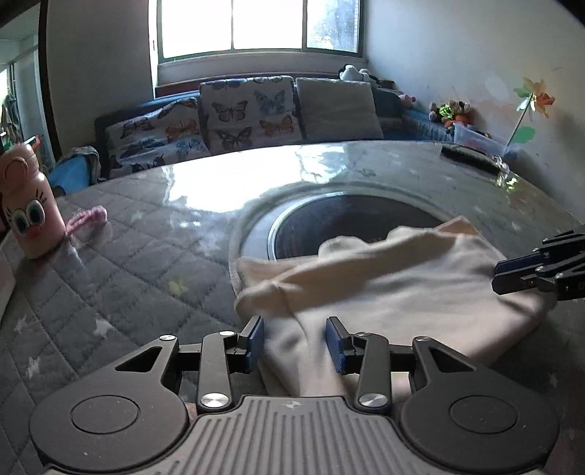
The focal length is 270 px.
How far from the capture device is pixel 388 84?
205.8cm

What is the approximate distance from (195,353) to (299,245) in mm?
195

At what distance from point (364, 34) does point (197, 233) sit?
9.971 feet

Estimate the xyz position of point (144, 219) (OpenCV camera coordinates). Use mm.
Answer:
(-190, -47, 305)

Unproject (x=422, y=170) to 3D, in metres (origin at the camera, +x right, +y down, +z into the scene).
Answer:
(0.240, -0.162, 0.453)

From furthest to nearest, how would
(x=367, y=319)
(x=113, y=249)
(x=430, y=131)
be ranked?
1. (x=430, y=131)
2. (x=113, y=249)
3. (x=367, y=319)

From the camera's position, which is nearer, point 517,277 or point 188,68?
point 517,277

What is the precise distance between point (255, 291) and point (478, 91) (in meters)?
2.08

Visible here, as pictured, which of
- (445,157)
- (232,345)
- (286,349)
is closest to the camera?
(232,345)

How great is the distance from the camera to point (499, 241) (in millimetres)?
286

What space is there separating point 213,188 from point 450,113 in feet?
6.39

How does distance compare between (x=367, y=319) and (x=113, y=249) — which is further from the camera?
(x=113, y=249)

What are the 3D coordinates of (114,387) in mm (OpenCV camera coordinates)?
(-51, 37, 58)

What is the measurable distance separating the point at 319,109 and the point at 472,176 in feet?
4.77

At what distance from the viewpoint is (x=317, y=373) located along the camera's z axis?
13.7 cm

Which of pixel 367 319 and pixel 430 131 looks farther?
pixel 430 131

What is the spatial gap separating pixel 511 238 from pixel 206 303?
39.1 cm

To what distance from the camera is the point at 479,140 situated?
1255 mm

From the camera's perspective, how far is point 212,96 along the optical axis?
1.40 metres

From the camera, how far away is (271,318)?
0.18 m

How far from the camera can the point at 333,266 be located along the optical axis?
21.6 centimetres

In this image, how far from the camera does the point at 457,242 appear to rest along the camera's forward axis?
25.2cm

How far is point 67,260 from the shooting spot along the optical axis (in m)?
0.24
